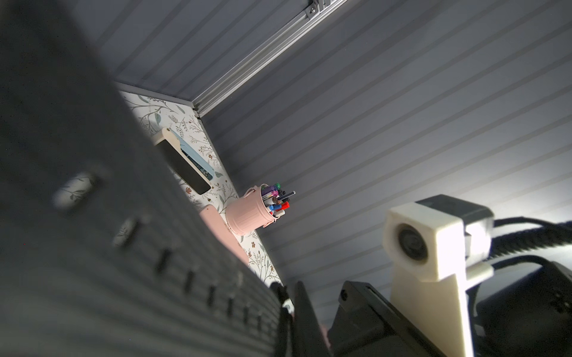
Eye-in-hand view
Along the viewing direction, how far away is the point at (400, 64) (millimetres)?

509 mm

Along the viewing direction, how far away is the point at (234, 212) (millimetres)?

509 mm

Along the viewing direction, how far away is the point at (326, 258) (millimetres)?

635 mm

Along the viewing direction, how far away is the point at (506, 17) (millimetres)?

445 mm

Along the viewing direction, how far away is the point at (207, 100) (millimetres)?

645 mm

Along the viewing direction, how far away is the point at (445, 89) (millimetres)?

493 mm

